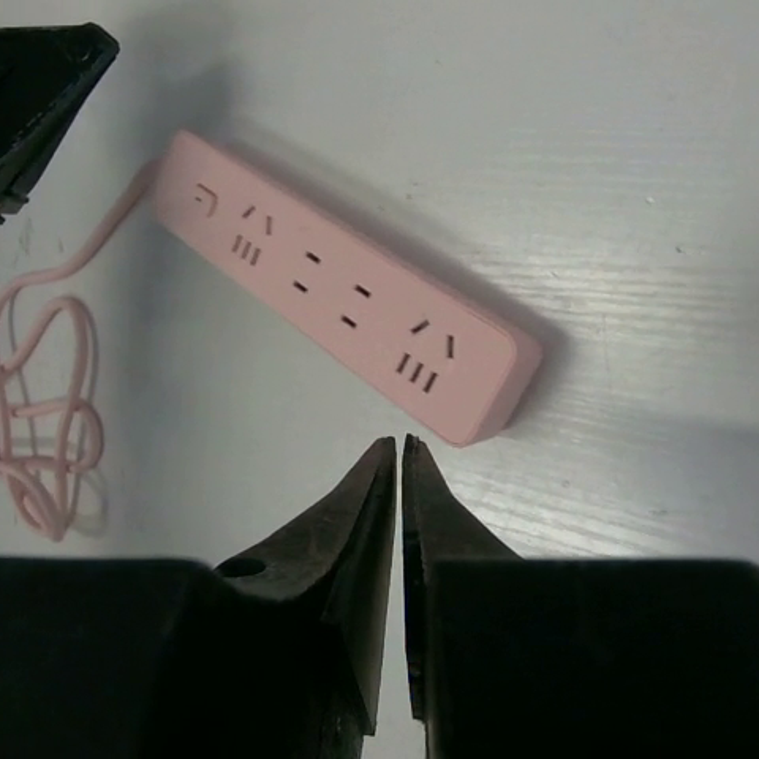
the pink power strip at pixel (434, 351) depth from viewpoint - 21.1 centimetres
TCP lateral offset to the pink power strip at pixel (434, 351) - right: 0.9 centimetres
